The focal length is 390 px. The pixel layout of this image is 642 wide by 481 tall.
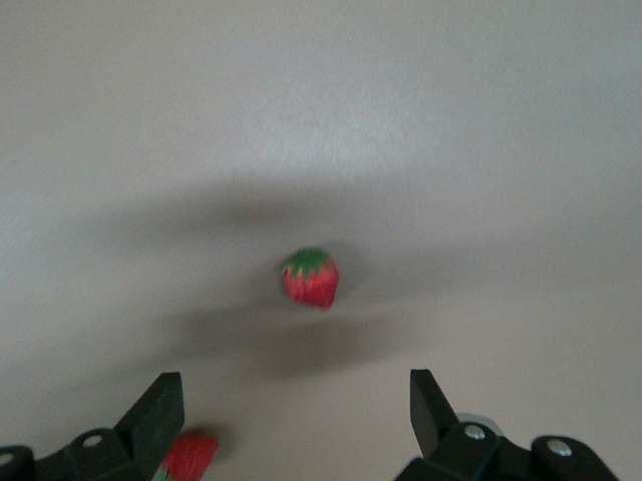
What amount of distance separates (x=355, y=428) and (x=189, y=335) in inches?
5.03

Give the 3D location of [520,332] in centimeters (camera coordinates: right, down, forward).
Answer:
(13.2, 6.1, 25.9)

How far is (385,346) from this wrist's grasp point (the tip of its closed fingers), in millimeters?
105

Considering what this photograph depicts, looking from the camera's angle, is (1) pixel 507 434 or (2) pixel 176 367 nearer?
(2) pixel 176 367

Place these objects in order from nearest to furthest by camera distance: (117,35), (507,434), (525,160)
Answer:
(117,35)
(525,160)
(507,434)

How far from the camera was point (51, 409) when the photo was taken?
248 mm

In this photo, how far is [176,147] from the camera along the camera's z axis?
22.7 cm

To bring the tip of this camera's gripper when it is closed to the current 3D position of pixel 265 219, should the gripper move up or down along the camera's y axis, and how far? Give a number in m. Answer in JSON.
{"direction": "up", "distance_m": 0.073}

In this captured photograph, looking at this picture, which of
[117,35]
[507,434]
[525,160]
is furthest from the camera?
[507,434]

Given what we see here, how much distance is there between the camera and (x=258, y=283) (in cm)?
24.3

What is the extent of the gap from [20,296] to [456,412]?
292 mm

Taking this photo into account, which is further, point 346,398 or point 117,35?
point 346,398

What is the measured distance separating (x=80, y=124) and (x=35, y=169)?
38 mm

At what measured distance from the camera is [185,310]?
0.797 ft

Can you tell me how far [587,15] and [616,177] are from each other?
10.0cm

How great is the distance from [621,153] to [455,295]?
138mm

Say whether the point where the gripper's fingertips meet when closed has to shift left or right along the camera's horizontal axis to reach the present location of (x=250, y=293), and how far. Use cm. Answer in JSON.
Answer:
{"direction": "left", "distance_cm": 3.5}

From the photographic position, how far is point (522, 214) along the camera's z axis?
247 mm

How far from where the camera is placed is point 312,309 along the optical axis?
248 millimetres

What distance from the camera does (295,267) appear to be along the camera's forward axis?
0.764ft

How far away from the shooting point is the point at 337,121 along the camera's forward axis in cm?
23.1

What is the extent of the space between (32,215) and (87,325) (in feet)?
0.241

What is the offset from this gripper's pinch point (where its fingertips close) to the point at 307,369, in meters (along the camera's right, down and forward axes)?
(0.000, 0.024, 0.091)

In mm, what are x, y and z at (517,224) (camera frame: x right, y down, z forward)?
(124, -11, 247)

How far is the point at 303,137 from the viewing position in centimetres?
23.1

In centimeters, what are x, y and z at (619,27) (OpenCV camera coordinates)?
(17.8, -12.9, 23.2)
